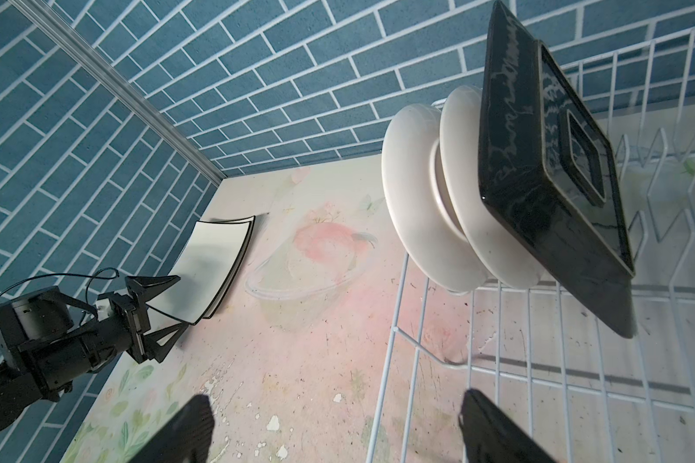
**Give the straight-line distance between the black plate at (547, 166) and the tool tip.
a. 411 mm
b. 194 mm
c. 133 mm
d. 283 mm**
b

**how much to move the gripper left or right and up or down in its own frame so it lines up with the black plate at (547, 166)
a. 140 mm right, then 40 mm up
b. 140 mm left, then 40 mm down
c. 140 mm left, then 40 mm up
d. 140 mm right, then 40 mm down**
a

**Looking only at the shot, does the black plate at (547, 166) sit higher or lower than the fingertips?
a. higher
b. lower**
a

